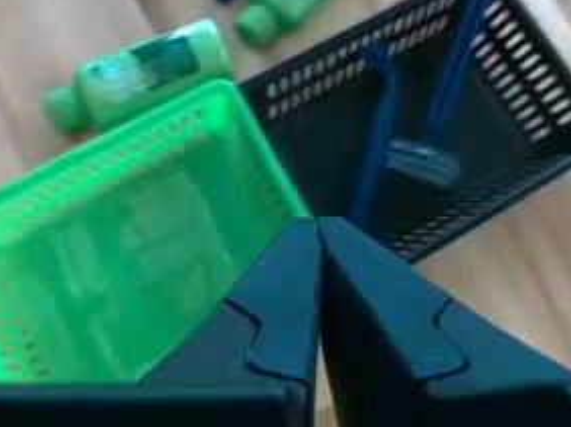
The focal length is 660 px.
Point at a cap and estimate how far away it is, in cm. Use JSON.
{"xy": [61, 104], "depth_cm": 33.6}
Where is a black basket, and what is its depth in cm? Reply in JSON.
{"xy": [529, 128], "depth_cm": 35.5}
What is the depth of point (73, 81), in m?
0.341
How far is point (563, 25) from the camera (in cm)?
39.2
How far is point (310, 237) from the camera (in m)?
0.095
